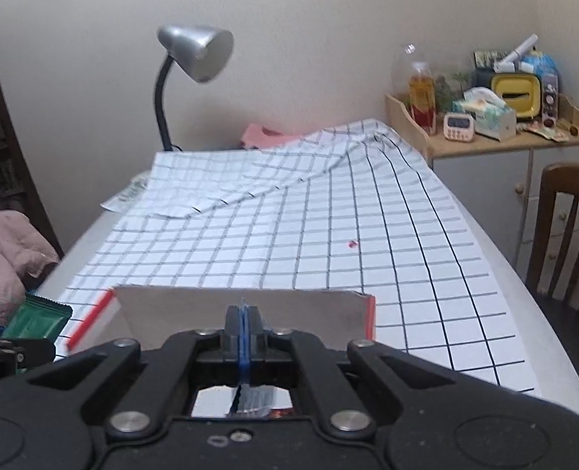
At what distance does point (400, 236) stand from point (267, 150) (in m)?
0.487

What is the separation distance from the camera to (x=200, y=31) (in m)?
0.725

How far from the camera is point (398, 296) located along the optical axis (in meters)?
0.466

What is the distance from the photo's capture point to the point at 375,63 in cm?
100.0

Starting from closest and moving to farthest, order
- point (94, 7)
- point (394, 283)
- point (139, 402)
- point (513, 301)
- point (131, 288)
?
point (139, 402) → point (131, 288) → point (513, 301) → point (394, 283) → point (94, 7)

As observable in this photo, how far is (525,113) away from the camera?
2.926ft

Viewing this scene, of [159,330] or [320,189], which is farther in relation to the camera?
[320,189]

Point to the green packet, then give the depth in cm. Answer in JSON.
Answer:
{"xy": [36, 321], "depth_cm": 21.0}

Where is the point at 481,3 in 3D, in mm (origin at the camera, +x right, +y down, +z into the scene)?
(624, -703, 884)

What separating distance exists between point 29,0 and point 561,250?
172.3cm

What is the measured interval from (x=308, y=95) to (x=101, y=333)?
35.98 inches

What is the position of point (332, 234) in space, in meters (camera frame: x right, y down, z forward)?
(0.071, -0.001, 0.624)

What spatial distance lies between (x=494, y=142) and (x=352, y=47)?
48.0 cm

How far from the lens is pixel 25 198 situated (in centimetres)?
252.6

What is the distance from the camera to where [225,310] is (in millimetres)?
363

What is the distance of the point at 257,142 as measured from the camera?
1.056 metres

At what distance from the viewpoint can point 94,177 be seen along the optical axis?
3.813ft

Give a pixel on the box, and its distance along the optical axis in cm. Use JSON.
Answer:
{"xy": [199, 311], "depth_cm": 37.2}

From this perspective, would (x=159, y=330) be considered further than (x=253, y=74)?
No
